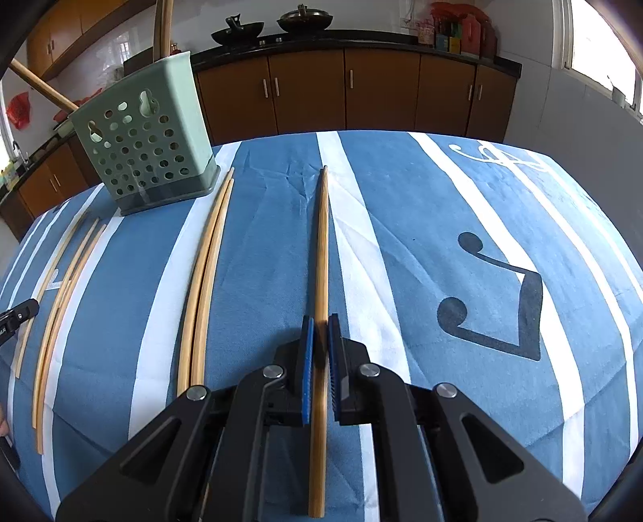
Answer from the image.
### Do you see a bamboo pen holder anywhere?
no

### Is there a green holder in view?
yes

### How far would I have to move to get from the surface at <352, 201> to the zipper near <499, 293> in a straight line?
I don't see the zipper anywhere in the frame.

